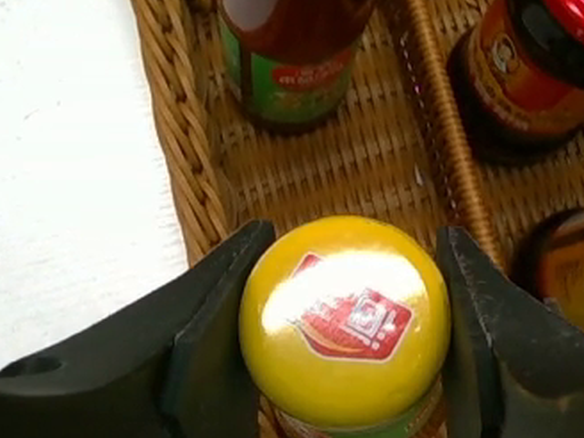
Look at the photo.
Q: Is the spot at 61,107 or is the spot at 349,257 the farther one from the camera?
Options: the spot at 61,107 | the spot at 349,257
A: the spot at 61,107
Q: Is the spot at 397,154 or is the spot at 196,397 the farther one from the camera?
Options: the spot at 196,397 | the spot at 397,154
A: the spot at 397,154
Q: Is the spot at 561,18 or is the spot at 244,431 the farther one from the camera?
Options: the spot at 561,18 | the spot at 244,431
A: the spot at 561,18
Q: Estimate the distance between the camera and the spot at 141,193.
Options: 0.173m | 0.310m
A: 0.310m
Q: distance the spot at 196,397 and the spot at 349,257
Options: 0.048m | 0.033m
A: 0.033m
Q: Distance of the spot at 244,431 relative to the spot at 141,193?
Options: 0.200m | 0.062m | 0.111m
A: 0.200m
